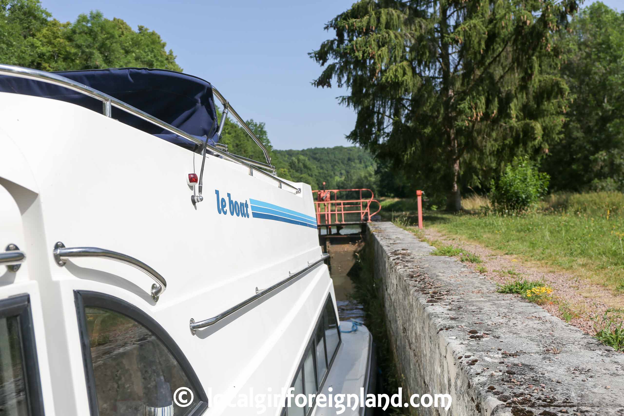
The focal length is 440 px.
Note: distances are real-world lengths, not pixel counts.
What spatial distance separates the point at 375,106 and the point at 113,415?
60.3 ft

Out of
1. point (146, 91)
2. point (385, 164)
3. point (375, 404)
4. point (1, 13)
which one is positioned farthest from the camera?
point (1, 13)

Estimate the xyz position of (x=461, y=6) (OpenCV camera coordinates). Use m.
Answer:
(5.98, -8.05, 17.52)

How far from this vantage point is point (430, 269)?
18.0 ft

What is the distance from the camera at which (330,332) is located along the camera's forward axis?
4922mm

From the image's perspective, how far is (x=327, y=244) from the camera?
54.4 feet

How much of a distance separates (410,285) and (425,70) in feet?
49.5

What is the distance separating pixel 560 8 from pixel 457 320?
639 inches

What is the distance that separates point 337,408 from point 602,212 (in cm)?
1281

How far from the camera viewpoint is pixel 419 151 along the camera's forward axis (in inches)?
697

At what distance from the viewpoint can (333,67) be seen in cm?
1922

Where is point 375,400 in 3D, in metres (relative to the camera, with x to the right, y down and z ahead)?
(0.72, 2.19, 4.98)

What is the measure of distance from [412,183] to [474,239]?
11435mm

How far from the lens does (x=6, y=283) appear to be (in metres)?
1.13

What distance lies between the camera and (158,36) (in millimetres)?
43938

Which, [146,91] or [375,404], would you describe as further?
[375,404]

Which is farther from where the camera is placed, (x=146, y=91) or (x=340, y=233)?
(x=340, y=233)

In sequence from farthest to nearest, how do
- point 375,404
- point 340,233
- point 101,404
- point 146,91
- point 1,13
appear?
1. point 1,13
2. point 340,233
3. point 375,404
4. point 146,91
5. point 101,404

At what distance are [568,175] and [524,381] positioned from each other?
113 feet

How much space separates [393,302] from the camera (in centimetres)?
647

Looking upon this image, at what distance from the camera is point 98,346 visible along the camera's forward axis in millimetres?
1370

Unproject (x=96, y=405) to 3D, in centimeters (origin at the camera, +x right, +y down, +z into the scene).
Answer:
(-63, 58, 127)
